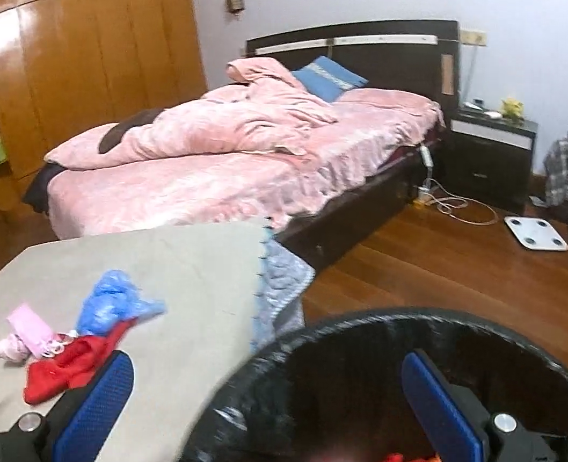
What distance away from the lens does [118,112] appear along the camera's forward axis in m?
2.875

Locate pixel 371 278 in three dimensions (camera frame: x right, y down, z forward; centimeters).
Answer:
(31.9, 16.9, 116.5)

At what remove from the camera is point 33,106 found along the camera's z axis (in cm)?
221.2

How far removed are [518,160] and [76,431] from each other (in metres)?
1.835

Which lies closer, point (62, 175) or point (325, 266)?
point (325, 266)

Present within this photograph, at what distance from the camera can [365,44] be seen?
1992 millimetres

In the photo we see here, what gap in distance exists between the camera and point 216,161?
41.85 inches

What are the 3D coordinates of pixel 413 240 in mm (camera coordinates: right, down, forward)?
(563, 32, 1353)

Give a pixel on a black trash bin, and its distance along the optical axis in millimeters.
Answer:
[256, 395], 238 millimeters

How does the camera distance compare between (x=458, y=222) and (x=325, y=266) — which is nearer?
(x=325, y=266)

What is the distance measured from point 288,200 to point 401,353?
77.3 cm

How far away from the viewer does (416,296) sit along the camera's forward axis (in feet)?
3.461

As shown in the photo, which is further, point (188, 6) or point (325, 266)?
point (188, 6)

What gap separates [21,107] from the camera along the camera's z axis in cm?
212.0

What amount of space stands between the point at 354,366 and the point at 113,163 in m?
1.343

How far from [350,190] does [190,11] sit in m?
3.215

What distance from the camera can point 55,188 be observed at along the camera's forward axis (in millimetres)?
1282

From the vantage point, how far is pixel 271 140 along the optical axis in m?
1.093
